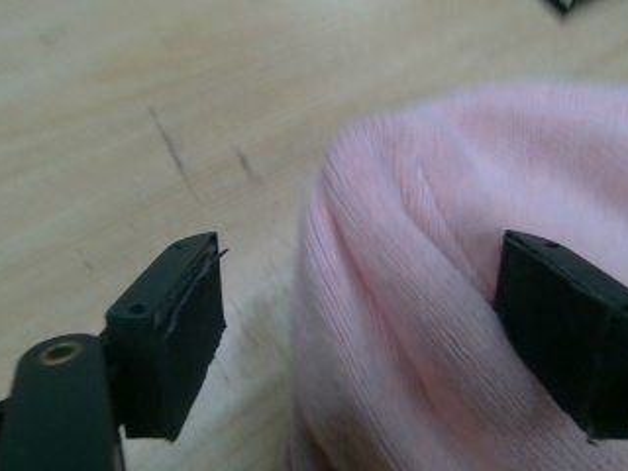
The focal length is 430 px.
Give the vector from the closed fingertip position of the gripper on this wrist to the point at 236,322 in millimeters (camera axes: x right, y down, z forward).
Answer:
(-35, 21, 24)

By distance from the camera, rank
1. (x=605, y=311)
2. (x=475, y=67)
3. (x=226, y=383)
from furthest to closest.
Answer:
(x=475, y=67)
(x=226, y=383)
(x=605, y=311)

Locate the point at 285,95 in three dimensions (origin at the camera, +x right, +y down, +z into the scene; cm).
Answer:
(-1.1, -5.4, 16.4)

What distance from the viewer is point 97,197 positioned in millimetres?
152

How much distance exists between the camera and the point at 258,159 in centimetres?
15.5

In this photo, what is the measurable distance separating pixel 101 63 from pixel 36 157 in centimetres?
4.6

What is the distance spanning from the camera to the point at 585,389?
70mm

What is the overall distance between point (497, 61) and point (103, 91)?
0.16m

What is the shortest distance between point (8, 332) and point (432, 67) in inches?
7.00

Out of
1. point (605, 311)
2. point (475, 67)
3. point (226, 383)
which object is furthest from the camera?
point (475, 67)

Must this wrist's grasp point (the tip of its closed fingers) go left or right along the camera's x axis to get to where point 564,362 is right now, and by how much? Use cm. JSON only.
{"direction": "right", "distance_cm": 3.5}

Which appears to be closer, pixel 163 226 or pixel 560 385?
pixel 560 385

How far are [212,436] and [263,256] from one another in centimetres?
5.7

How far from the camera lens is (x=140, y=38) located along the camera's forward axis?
0.17 m

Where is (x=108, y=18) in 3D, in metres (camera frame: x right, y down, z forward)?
(-0.086, -0.091, 0.177)

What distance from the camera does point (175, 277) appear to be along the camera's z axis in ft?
0.26

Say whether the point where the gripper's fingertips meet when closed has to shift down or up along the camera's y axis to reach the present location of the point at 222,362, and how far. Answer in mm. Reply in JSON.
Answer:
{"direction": "down", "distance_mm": 32}

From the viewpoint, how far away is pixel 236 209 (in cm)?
14.9

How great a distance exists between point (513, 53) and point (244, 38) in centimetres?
10.8

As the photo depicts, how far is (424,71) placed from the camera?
0.17m

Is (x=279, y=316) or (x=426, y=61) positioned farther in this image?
(x=426, y=61)

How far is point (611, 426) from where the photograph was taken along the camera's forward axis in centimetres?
7.0

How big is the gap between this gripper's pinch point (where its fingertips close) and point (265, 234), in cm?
4.3

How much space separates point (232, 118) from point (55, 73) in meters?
0.07

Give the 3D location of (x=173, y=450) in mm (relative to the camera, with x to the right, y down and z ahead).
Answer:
(-42, 64, 126)

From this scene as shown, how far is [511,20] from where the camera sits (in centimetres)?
17.4

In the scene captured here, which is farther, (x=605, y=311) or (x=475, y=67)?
(x=475, y=67)
